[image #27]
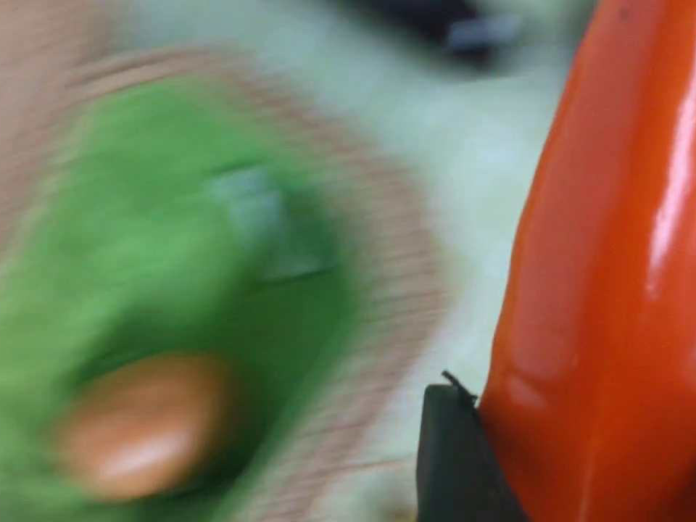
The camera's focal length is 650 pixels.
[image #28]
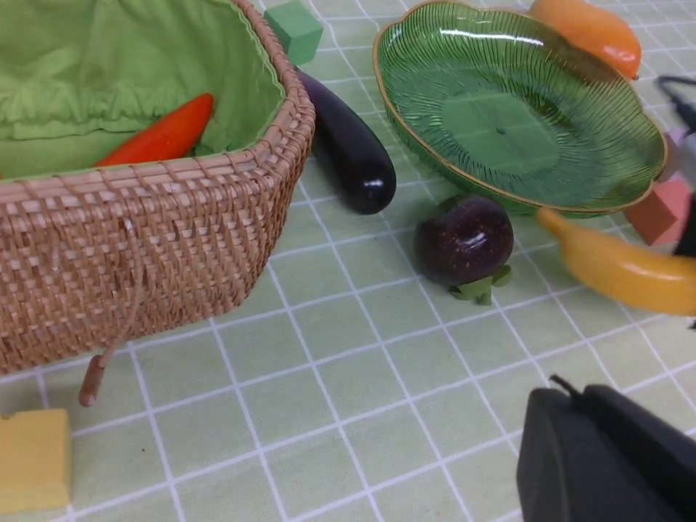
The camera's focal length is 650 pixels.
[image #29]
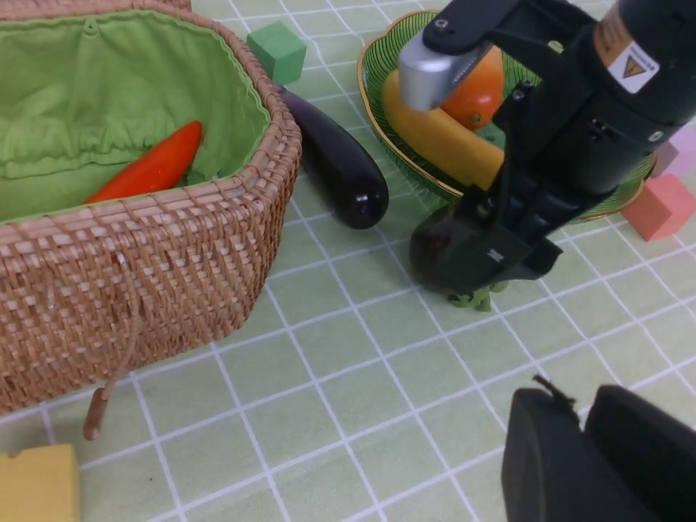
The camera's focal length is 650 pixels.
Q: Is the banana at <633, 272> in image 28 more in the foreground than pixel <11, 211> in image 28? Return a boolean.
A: False
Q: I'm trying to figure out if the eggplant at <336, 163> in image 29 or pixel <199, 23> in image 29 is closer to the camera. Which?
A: Pixel <199, 23> in image 29.
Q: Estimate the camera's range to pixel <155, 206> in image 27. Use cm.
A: About 34.8 cm.
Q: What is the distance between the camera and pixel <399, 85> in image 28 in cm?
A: About 55.8 cm.
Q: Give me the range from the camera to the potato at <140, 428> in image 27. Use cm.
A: About 30.6 cm.
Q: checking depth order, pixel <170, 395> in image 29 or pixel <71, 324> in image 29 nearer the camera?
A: Pixel <71, 324> in image 29.
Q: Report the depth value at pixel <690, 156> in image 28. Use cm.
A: About 36.6 cm.
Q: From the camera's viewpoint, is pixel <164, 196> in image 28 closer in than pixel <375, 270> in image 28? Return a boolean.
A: True
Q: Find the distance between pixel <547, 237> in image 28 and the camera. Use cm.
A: About 52.0 cm.
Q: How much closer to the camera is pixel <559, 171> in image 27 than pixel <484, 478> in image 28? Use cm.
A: 28.7 cm.
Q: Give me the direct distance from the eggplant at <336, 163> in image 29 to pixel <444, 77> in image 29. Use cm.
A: About 16.7 cm.
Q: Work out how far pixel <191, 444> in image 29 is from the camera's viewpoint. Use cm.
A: About 35.0 cm.
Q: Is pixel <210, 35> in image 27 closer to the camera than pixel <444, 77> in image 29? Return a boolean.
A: False
